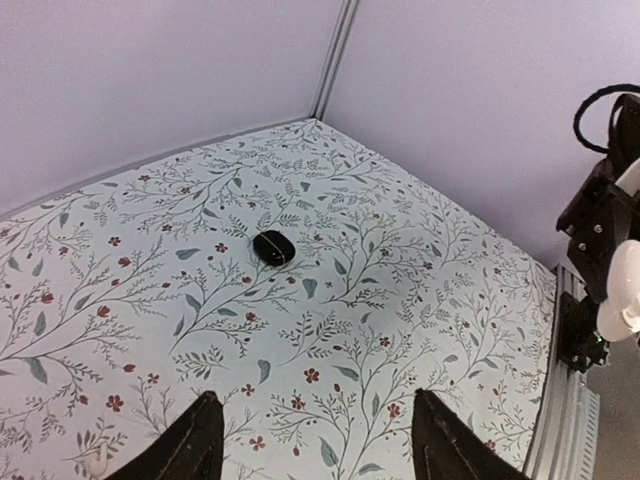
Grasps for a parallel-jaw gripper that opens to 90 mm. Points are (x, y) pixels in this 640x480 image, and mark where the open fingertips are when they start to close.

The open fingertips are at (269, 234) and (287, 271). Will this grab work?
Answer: Yes

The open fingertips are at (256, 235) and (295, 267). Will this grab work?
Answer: Yes

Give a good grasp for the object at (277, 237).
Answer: [[244, 244], [300, 259]]

